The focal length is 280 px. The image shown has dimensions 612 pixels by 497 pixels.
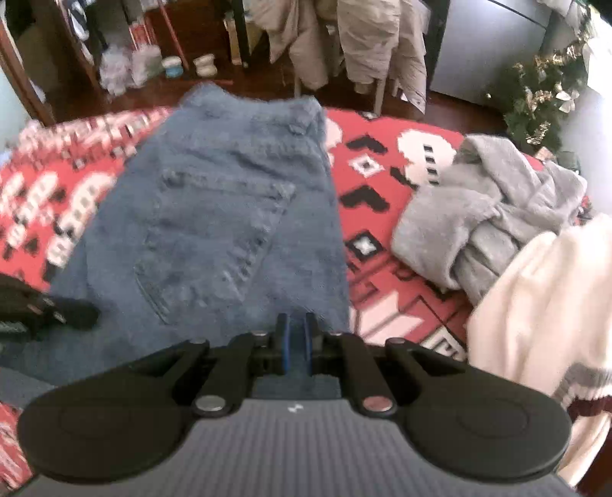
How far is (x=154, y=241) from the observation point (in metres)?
0.214

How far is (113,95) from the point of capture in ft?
4.663

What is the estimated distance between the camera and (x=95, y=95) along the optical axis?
149.0cm

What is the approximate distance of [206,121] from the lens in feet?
0.868

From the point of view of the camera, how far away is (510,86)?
844 millimetres

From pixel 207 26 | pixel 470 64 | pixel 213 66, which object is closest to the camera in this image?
pixel 470 64

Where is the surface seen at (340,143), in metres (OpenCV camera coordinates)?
(0.045, -0.112, 0.275)

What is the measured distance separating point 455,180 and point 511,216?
59 millimetres

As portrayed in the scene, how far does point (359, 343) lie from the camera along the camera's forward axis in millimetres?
90

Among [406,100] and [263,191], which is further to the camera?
[406,100]

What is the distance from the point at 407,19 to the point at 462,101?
800 mm

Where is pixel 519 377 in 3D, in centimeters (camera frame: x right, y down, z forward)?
(13.2, 7.5, 11.9)

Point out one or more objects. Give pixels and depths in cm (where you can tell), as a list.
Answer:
- crumpled grey garment (478, 214): 16.6 cm
- cream garment (536, 306): 12.9 cm
- decorated green tree (543, 92)

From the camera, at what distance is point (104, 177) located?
27.5 centimetres

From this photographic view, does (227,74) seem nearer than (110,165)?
No

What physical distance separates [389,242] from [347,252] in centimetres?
3.6

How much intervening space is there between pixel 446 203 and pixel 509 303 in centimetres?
8.7

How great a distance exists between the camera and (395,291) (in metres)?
0.199
